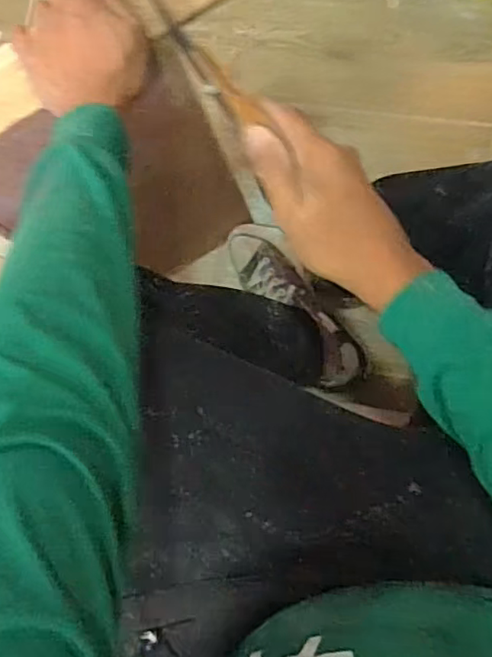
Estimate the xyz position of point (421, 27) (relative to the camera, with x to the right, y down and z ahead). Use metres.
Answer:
(0.273, -0.474, 0.929)

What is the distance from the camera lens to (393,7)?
93.5cm

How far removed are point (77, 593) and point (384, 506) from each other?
25.8 cm

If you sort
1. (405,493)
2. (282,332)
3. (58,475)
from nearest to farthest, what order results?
(58,475) < (405,493) < (282,332)

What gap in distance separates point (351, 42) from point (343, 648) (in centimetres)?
89.5

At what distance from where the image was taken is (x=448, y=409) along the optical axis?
1.329 ft

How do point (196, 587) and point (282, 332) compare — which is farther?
point (282, 332)

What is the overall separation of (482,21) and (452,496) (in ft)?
2.52

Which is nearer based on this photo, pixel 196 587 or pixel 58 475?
pixel 58 475

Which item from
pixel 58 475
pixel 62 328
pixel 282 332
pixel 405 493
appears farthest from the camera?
pixel 282 332

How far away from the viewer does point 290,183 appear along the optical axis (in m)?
0.41

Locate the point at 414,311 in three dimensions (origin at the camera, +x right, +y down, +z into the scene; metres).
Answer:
(0.110, -0.013, 0.408)

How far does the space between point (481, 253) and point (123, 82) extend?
35.0 cm

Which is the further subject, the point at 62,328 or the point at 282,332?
the point at 282,332

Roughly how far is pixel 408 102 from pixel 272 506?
29.53 inches

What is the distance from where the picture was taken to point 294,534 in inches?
18.29

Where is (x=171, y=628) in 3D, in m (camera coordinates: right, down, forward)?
(-0.059, 0.224, 0.464)

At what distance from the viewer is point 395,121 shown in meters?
0.98

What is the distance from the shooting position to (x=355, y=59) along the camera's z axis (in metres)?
0.97

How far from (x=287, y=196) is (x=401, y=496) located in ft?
0.76

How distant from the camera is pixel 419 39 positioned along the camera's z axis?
93.4 centimetres

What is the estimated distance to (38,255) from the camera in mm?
379

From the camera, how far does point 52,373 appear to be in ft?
1.09
